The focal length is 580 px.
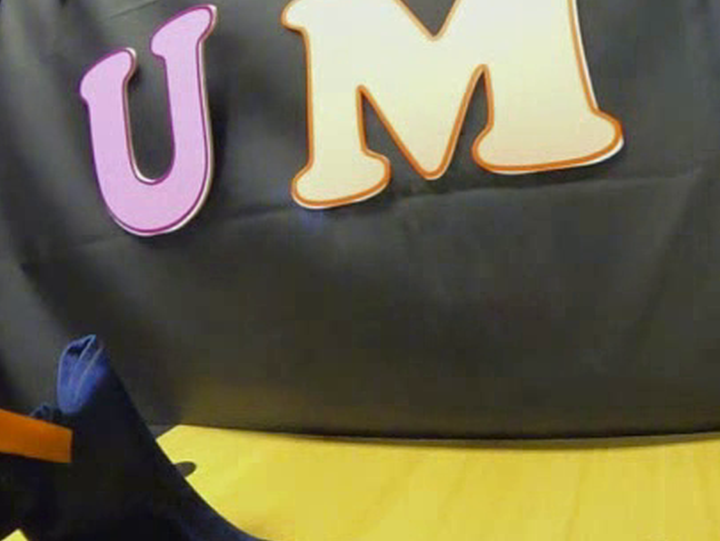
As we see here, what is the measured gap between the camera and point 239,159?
730 mm

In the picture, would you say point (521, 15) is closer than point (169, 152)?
Yes

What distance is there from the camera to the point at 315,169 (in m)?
0.684

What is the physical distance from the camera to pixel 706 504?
0.421 metres

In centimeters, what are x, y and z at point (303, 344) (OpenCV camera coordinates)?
(-7.8, 10.7, 75.0)

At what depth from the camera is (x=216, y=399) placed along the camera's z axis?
85.7 cm

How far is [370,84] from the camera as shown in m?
0.642

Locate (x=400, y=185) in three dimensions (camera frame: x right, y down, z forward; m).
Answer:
(0.043, -0.108, 0.642)

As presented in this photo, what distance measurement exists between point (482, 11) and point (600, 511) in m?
0.623

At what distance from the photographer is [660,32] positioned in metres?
0.500

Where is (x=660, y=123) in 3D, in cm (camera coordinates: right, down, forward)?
(29.7, -18.2, 51.3)

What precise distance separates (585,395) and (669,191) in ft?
0.945

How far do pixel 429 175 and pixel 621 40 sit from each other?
0.271 meters

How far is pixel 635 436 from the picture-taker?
23.36 inches

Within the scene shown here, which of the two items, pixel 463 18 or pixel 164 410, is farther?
pixel 164 410

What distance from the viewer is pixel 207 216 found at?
0.764 metres

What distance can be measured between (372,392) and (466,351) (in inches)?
5.93

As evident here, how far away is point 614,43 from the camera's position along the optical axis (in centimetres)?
52.4

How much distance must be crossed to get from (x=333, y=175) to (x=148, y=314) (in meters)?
0.409

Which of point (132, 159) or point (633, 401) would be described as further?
point (132, 159)

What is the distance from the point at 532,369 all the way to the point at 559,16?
0.461 metres
